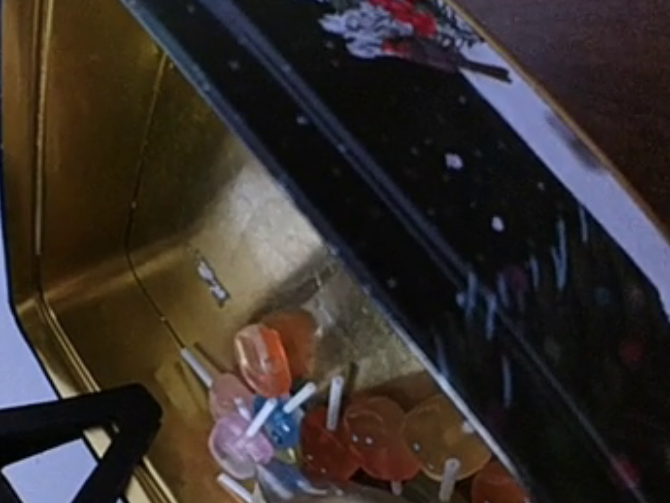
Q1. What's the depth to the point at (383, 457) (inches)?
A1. 6.3 in

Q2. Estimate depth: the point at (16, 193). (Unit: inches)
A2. 6.4 in

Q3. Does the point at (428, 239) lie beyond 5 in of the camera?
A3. no

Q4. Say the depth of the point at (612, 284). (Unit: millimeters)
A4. 78 mm

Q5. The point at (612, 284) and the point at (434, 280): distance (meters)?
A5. 0.027 m

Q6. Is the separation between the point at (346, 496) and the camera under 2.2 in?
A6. no

